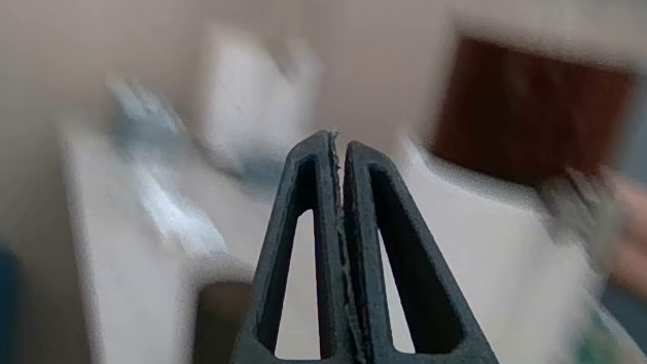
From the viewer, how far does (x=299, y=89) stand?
4.053 ft

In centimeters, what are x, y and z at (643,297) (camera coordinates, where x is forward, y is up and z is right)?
(154.6, -25.7, 70.7)

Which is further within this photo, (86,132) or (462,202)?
(86,132)

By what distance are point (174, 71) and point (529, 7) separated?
3.315 feet

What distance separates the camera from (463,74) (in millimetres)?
632

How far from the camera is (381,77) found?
167.4 cm

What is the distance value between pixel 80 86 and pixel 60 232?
336 mm

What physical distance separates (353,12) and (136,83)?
0.531 meters

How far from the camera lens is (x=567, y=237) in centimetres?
60.7

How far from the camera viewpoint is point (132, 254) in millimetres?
849

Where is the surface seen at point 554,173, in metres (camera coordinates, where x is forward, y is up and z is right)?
(0.608, 0.008, 0.202)

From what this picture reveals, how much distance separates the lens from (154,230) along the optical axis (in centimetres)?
91.6

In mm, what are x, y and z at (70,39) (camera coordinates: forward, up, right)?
(1344, 294, -521)

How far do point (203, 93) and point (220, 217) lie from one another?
0.515m

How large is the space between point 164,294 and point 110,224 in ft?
0.653

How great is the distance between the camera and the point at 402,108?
5.685 feet

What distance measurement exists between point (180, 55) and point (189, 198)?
47.2 cm

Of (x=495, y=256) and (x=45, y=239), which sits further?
(x=45, y=239)

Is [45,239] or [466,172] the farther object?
[45,239]

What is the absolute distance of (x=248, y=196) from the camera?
116.5cm

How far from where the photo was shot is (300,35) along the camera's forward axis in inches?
61.20
